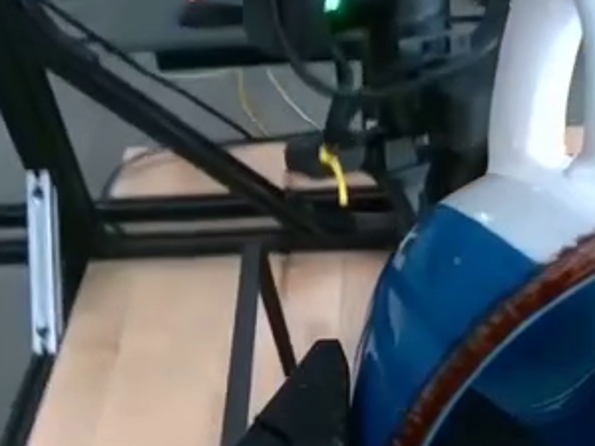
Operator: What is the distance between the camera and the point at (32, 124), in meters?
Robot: About 0.519 metres
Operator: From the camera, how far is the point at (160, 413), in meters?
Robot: About 0.493 metres
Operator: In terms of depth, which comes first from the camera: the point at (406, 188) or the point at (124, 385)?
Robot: The point at (406, 188)
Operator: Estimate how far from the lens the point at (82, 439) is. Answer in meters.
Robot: About 0.478 metres
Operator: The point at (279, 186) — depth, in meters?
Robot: About 0.645 metres
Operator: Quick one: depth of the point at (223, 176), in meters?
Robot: About 0.562 metres
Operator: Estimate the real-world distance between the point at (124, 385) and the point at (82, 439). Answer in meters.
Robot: About 0.053 metres
